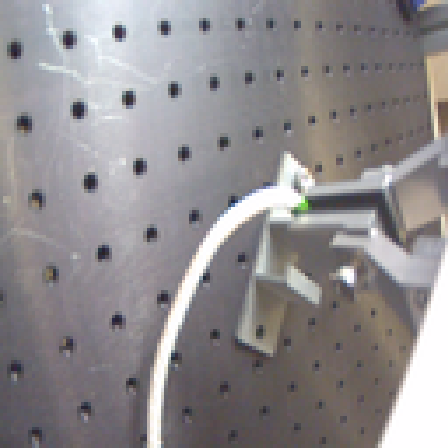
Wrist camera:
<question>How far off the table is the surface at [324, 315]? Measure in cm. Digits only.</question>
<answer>0.0</answer>
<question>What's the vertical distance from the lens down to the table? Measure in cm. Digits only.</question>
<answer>15.9</answer>
